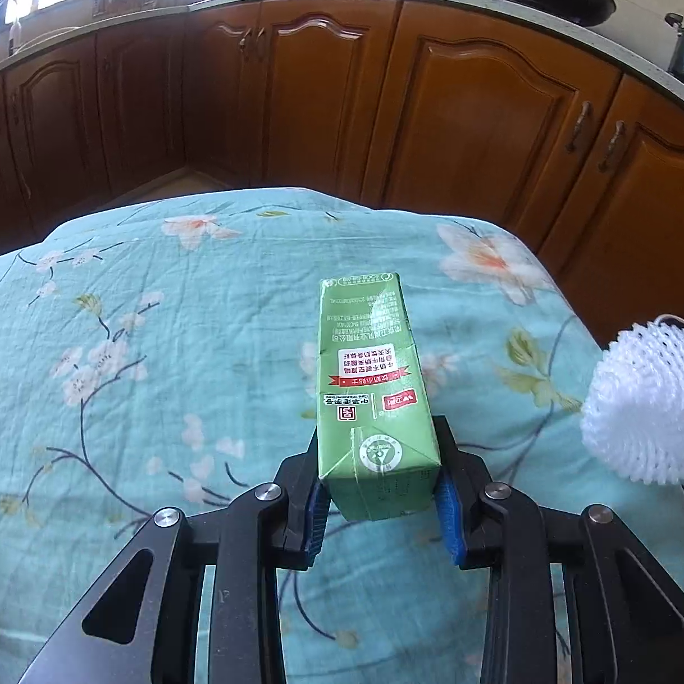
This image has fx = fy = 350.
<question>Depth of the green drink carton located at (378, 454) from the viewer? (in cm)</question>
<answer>9 cm.</answer>
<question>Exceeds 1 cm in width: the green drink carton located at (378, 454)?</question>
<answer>Yes.</answer>
